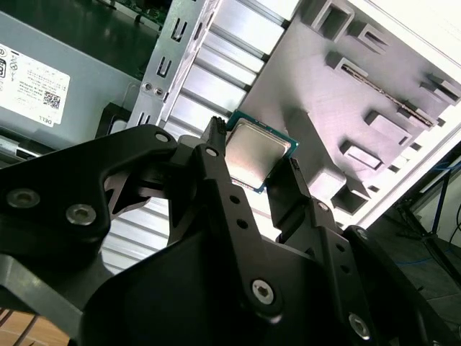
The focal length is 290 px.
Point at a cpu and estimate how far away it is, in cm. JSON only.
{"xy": [258, 161], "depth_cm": 15.2}
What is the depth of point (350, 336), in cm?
6.5
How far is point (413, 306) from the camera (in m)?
0.088
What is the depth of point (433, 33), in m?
0.299
